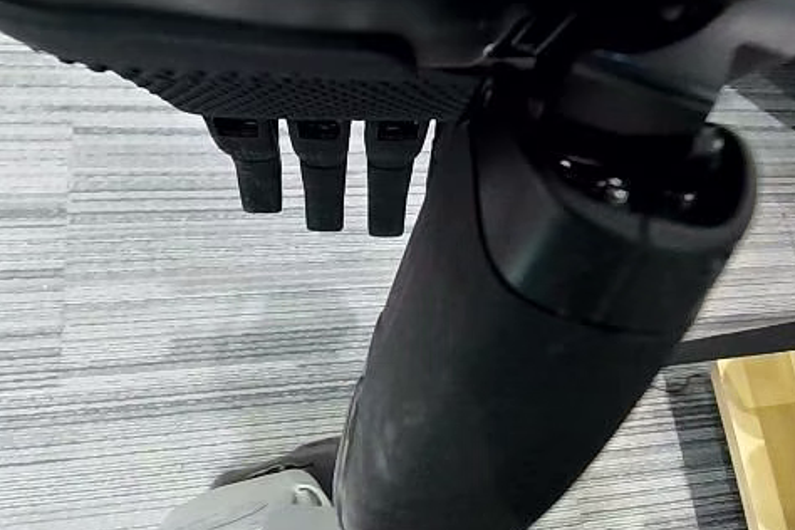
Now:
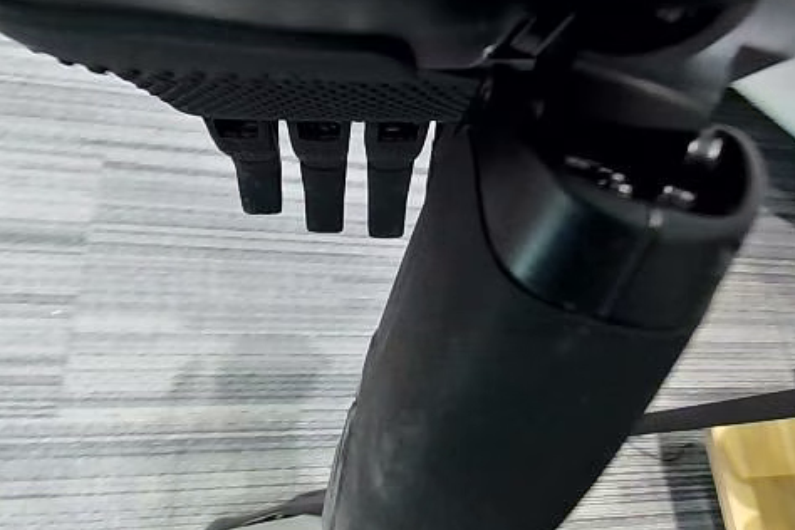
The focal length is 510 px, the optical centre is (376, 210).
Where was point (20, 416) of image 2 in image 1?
[24, 389]
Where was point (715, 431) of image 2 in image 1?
[721, 364]
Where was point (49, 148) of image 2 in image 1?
[17, 118]
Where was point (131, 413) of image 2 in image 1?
[131, 378]
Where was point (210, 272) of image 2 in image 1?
[196, 235]
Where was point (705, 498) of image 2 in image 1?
[711, 427]
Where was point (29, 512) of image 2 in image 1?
[44, 476]
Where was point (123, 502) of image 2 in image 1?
[132, 461]
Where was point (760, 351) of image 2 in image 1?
[774, 274]
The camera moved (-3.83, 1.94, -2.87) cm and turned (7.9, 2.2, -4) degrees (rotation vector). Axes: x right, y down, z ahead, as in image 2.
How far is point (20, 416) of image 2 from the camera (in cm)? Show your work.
Match in image 1: (24, 389)
Lens distortion: small
Corrected for the turn = (24, 389) rotated by (-7.9, -2.2, 4) degrees = (-43, 451)
Shift in x = -43 - 20 = -63 px
Pixels from centre = -43 - 376 = -419 px
Depth = (focal length * move right - pixels from centre * move ahead) / shift = (510 * (-3.83) - (-419) * (-2.87)) / (-63) = (-1953.3 - 1202.53) / (-63) = -3155.83 / (-63) = 50.1 cm
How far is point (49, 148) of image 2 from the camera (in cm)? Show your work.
Match in image 1: (17, 118)
Lens distortion: small
Corrected for the turn = (17, 118) rotated by (-7.9, -2.2, 4) degrees = (-1, 162)
Shift in x = -1 - 49 = -50 px
Pixels from centre = -1 - 376 = -377 px
Depth = (focal length * move right - pixels from centre * move ahead) / shift = (510 * (-3.83) - (-377) * (-2.87)) / (-50) = (-1953.3 - 1081.99) / (-50) = -3035.29 / (-50) = 60.7 cm
